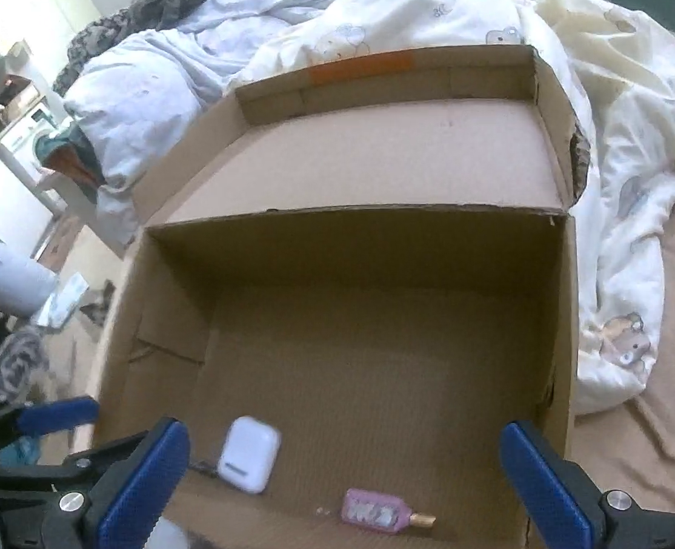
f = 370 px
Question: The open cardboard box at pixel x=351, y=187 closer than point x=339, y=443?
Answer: Yes.

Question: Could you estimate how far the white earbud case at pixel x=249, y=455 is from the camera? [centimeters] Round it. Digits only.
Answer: 24

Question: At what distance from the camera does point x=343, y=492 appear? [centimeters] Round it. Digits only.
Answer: 22

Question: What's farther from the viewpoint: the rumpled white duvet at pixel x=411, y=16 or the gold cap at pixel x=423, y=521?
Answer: rumpled white duvet

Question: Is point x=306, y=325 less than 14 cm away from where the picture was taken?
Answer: No.

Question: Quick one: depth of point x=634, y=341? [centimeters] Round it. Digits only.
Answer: 20

